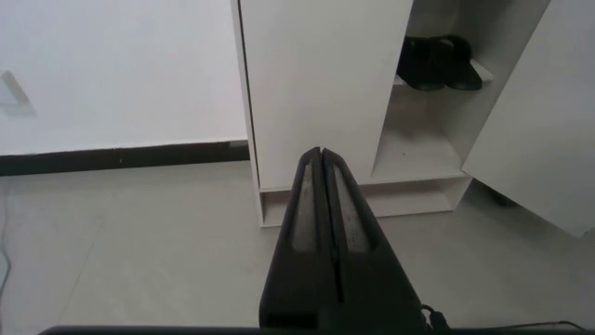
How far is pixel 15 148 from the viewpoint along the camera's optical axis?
78.0cm

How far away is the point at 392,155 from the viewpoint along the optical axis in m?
0.722

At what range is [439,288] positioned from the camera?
0.639 metres

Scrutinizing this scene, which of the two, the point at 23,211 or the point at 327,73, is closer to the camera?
the point at 327,73

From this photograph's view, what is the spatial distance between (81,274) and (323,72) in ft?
2.132

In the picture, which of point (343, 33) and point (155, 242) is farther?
point (155, 242)

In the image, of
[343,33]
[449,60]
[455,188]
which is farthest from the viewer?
[455,188]

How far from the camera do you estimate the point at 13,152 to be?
78.6 centimetres

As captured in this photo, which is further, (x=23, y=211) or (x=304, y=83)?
(x=23, y=211)

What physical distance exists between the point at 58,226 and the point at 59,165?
19.0 cm

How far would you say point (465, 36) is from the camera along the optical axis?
0.661m

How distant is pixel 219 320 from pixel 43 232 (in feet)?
1.622

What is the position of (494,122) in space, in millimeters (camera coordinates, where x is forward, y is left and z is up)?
(581, -376, 96)

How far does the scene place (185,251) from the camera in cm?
68.3

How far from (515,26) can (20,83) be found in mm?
1011

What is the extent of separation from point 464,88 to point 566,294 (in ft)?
1.624

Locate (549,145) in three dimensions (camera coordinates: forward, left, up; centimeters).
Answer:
(52.6, -43.7, 4.6)

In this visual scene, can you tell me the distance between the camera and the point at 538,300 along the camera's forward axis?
0.629m

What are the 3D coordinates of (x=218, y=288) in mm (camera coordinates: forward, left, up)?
(628, 163, -241)

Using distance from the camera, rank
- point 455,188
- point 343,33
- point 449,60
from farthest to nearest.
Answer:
point 455,188
point 449,60
point 343,33

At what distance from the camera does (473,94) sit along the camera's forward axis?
64.8 centimetres

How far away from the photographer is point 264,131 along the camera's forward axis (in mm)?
517

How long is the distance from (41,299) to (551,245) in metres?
1.126
